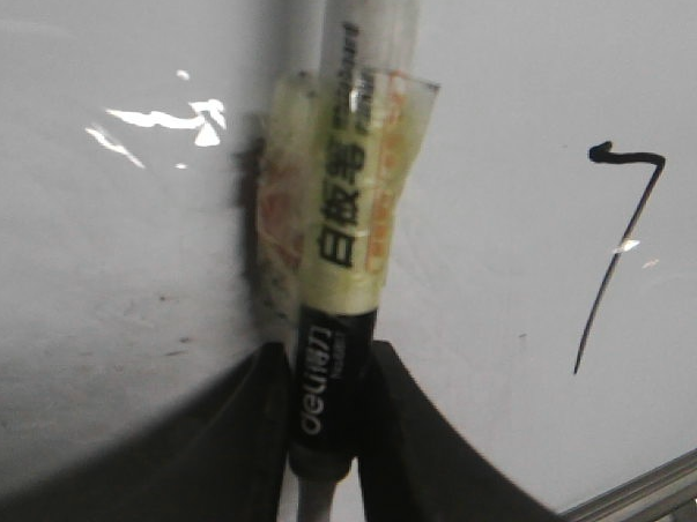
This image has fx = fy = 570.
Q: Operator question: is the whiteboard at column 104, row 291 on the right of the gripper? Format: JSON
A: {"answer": false}
